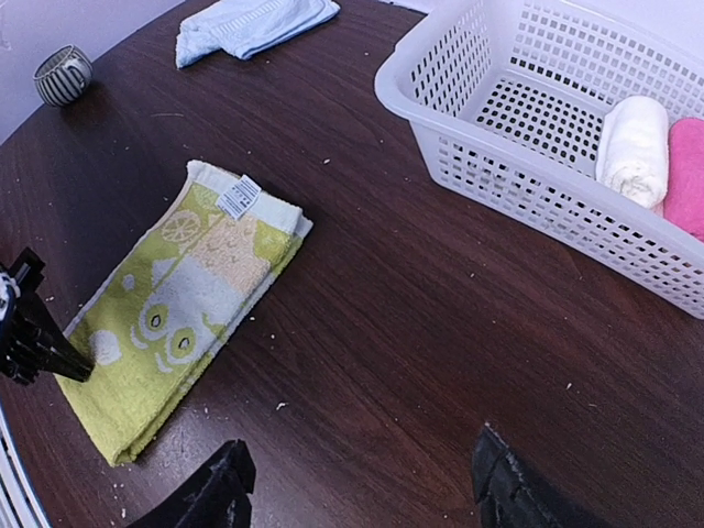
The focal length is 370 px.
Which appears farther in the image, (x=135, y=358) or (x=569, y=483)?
(x=135, y=358)

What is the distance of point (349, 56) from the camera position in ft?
1.301

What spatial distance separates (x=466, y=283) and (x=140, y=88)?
495 mm

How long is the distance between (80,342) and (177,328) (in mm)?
104

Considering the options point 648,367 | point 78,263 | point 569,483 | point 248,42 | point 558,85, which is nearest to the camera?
point 569,483

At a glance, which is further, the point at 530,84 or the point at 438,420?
the point at 530,84

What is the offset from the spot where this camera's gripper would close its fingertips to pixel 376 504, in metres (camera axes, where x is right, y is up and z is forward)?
(0.010, -0.095, 0.105)

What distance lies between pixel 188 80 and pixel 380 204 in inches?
12.94

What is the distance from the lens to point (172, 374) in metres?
0.232

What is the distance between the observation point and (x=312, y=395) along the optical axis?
233mm

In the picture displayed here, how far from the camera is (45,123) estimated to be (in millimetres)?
441

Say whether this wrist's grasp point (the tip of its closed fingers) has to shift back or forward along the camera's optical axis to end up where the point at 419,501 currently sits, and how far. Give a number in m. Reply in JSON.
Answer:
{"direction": "forward", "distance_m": 0.103}

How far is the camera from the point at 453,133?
0.619 feet

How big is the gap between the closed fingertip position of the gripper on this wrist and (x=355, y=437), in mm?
138

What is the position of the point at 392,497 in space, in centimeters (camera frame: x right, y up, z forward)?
(2.1, -14.6, 19.8)

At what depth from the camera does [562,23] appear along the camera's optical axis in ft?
0.933

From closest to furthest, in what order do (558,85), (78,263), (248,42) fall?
(78,263) < (558,85) < (248,42)

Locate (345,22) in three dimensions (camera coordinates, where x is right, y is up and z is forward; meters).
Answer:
(-0.016, 0.329, 0.441)

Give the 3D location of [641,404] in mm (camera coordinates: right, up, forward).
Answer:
(206, -103, 201)

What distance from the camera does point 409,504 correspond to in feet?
0.641

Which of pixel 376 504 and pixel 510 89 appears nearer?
pixel 376 504

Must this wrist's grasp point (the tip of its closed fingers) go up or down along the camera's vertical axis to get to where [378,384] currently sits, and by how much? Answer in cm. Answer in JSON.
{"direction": "down", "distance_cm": 2.5}

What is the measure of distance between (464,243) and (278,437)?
0.191 m

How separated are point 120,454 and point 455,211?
31.8 cm

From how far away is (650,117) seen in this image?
9.60 inches

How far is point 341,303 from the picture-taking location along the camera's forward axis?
0.855 ft

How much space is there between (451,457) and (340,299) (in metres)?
0.131
